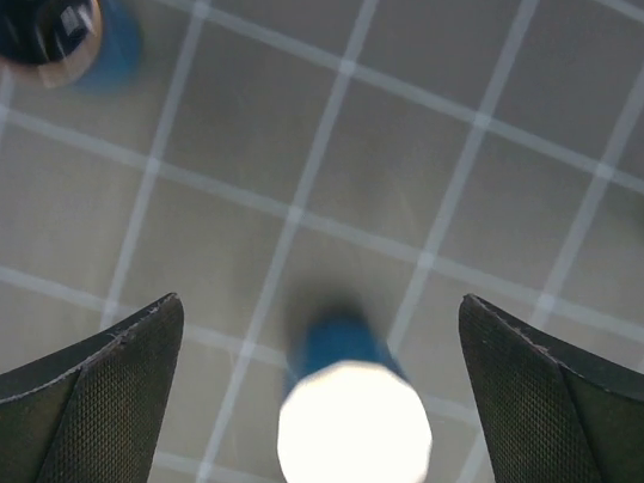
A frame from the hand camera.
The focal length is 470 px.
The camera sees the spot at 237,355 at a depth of 35.4 centimetres.
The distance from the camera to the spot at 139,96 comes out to 32.2 centimetres.
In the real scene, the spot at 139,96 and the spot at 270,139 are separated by 9.3 centimetres, point to point.
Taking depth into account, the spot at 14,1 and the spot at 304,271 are 23.2 centimetres apart.
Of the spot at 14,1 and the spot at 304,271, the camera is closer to the spot at 14,1.
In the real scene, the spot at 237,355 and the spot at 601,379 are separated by 30.2 centimetres, point to point.
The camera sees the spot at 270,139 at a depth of 33.1 centimetres.
